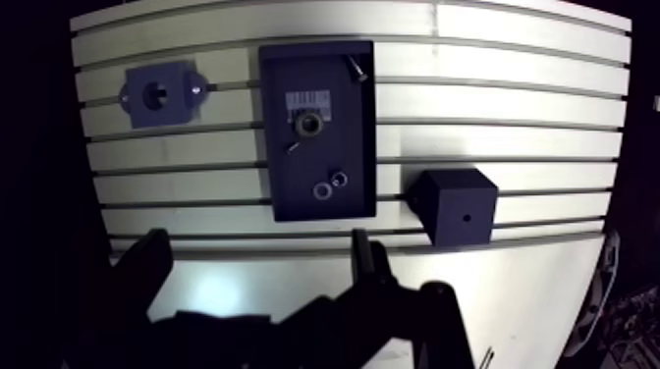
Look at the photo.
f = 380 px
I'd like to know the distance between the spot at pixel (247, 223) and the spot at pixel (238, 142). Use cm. 11
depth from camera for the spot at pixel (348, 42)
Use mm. 382
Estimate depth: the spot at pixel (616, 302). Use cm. 173
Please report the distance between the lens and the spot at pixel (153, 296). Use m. 0.15
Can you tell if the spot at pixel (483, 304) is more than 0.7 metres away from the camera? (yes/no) no
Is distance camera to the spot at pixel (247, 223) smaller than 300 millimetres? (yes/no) no
